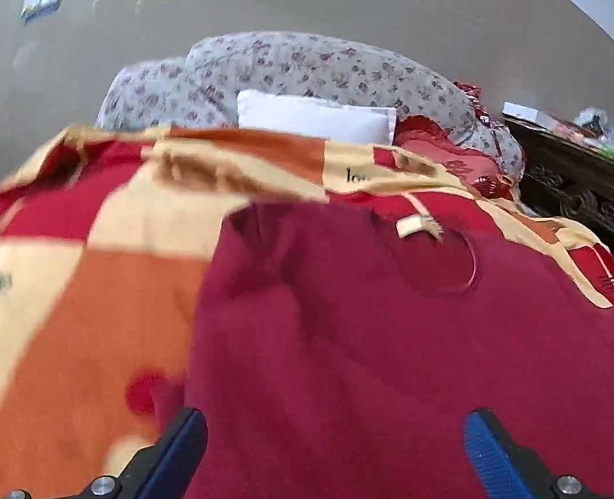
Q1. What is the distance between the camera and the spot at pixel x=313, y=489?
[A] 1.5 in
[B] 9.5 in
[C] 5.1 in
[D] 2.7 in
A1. [C]

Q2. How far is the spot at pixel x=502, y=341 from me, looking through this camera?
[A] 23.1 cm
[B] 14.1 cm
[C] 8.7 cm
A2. [A]

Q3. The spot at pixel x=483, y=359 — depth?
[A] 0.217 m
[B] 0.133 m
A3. [A]

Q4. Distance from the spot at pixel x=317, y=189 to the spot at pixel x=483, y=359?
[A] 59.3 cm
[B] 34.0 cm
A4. [B]

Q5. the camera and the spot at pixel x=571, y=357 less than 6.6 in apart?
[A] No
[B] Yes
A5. [A]

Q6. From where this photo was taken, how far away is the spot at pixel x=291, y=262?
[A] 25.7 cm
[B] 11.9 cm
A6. [A]

